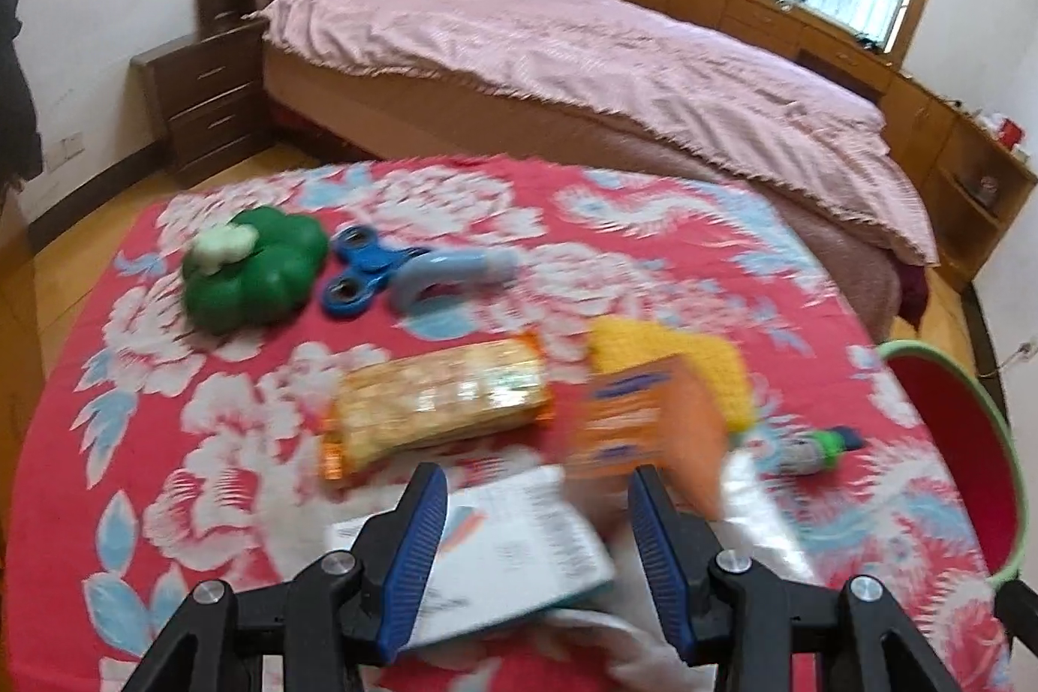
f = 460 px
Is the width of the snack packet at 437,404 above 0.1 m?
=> no
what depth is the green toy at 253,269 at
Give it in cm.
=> About 20.1 cm.
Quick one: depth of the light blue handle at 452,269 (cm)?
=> Maybe 23.3 cm.
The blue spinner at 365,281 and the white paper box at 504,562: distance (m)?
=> 0.166 m
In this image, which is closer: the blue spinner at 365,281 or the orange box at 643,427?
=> The orange box is nearer the lens.
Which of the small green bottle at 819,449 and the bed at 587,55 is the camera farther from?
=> That's the bed.
